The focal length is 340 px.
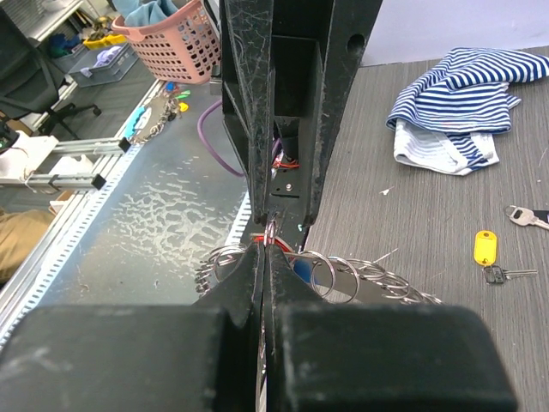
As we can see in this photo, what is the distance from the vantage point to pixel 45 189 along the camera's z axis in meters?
0.834

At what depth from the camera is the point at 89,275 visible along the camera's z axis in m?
0.607

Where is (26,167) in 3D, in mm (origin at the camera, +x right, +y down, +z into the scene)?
(-616, -106, 842)

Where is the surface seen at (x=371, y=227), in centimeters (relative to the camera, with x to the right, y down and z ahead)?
(14.4, 2.5, 47.5)

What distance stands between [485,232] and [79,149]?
908mm

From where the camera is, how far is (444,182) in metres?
0.477

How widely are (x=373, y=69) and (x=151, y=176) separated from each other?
512mm

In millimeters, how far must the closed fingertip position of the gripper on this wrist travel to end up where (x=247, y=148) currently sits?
63

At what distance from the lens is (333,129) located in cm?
14.8

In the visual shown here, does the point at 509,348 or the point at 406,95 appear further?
the point at 406,95

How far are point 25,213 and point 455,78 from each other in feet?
3.544

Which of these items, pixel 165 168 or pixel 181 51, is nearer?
pixel 165 168

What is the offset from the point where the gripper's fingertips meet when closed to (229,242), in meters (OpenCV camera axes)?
(-0.063, 0.035, 0.393)

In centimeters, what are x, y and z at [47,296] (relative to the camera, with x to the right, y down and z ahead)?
(-40.8, 15.9, 61.2)

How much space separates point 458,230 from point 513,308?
0.108 m

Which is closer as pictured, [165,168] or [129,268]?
[129,268]

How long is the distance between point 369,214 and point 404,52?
16.35 inches

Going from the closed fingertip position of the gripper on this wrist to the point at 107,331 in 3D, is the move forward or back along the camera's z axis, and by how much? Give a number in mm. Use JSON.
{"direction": "back", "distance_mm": 116}

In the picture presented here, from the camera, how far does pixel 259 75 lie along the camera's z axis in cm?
14.2

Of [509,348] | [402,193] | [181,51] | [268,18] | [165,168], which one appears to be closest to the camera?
[268,18]

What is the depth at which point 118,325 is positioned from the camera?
34 millimetres

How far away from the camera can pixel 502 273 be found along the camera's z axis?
0.383m

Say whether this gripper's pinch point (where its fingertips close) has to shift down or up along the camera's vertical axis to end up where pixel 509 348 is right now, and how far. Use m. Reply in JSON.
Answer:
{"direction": "down", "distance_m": 0.124}

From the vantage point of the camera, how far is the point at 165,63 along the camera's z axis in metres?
0.865

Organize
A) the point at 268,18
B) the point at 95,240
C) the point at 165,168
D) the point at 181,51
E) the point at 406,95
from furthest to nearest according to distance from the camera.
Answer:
the point at 181,51 → the point at 165,168 → the point at 95,240 → the point at 406,95 → the point at 268,18

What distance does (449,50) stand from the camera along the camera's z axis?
0.651 metres

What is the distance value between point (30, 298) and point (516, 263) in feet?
2.559
